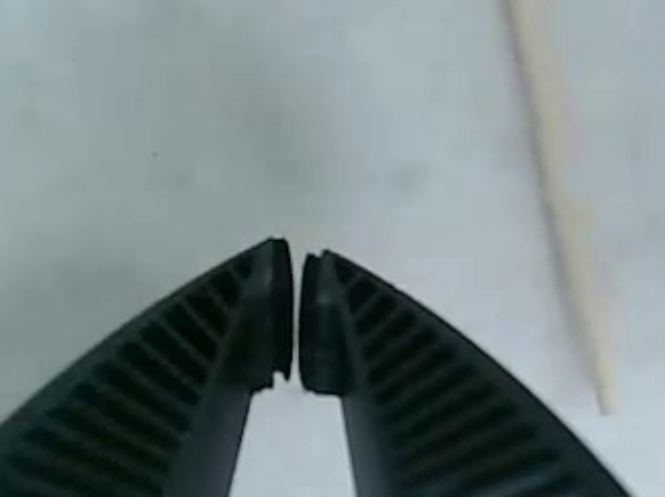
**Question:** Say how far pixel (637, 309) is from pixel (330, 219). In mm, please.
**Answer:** 56 mm

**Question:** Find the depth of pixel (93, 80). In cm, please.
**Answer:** 15.4 cm

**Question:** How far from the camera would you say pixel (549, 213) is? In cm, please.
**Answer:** 16.3 cm

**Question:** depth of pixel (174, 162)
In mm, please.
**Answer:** 155 mm

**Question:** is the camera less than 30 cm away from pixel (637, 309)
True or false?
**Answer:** True

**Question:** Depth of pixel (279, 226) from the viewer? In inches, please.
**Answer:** 6.2 in

